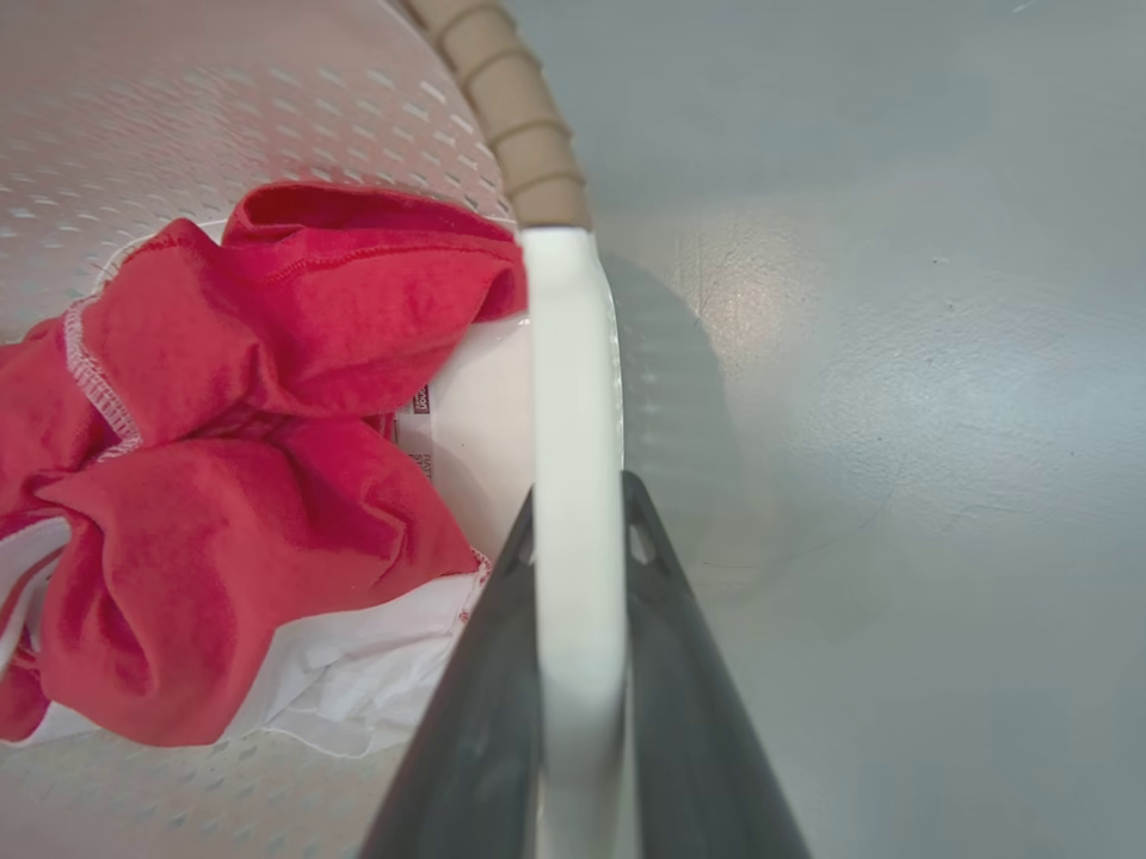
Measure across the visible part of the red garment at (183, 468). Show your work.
Actual size ≈ 15.8 cm
Edges: (183, 221), (183, 743)
Apparent size = 743 − 221 = 522 px
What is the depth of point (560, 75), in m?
0.218
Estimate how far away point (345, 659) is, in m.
0.189
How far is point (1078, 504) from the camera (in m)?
0.180
